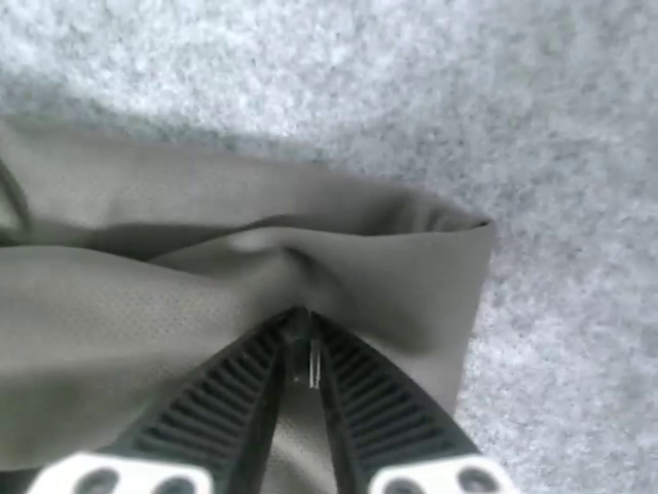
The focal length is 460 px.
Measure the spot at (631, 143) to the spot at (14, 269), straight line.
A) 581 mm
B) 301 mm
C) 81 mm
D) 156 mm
D

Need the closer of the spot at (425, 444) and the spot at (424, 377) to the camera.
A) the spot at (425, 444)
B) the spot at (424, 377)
A

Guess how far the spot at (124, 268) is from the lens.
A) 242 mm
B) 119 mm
B

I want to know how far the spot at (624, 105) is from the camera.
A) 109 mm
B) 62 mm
A

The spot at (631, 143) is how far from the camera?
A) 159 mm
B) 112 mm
B

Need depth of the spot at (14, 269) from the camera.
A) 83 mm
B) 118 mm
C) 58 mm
B

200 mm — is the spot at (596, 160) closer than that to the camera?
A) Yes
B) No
A

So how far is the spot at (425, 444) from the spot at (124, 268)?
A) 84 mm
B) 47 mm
A

